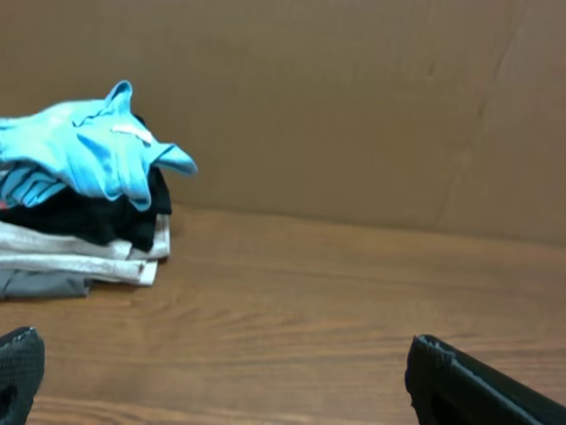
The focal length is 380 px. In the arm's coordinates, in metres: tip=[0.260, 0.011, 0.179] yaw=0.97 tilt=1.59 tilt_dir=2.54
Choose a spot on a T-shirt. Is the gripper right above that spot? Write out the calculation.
T-shirt: pixel (67, 154)
Going straight down, the gripper lands: below the picture
Error right in the picture: about -0.153 m
Error up in the picture: about 0.295 m
Picture right, in the arm's axes = (cos(yaw), sin(yaw)) = (cos(0.97), sin(0.97)) = (0.565, 0.825)
Picture up, in the arm's axes = (-sin(yaw), cos(yaw)) = (-0.825, 0.565)
Move = error right * picture right + error up * picture up = -0.153 * (0.565, 0.825) + 0.295 * (-0.825, 0.565) = (-0.330, 0.040) m
Target = tip + move = (0.260, 0.011) + (-0.330, 0.040) = (-0.070, 0.051) m
Length of the move = sqrt((-0.330)^2 + 0.040^2) = 0.332 m
Lined up (within 0.02 m)? 0.332 >= 0.02, so no
